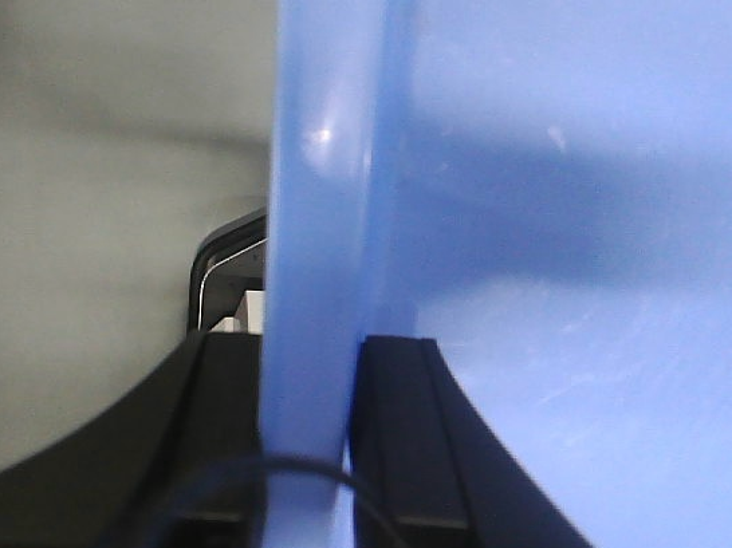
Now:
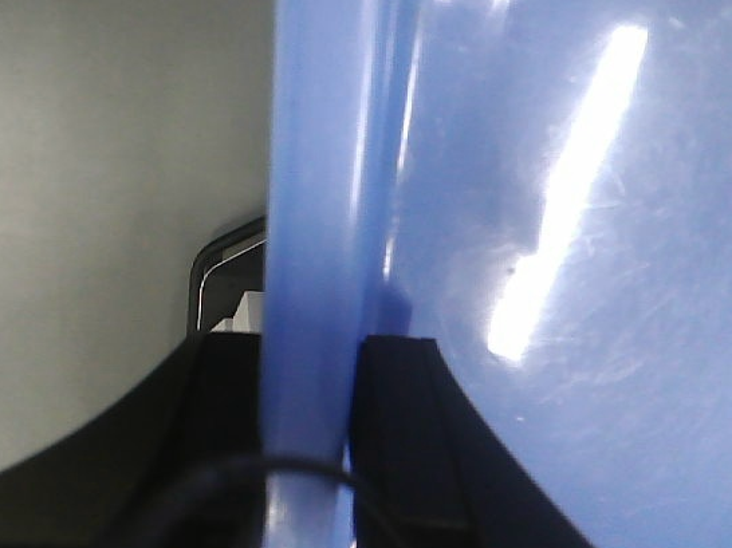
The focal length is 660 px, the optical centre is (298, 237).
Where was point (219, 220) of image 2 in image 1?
[220, 219]
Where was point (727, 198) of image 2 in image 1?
out of view
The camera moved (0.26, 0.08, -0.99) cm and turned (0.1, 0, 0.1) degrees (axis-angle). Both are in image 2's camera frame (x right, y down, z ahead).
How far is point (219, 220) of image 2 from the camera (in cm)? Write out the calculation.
In image 1: (220, 219)
Lens distortion: small
With the camera's turn undone = (220, 219) rotated by (-0.1, 0, -0.1) degrees = (220, 220)
Disparity in x = 220 - 219 = 1 px, too small to triangulate
Depth ~ 102.9 cm
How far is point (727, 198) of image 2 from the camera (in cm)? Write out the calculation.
In image 1: out of view, so can't triangulate
Depth ~ 12.8 cm
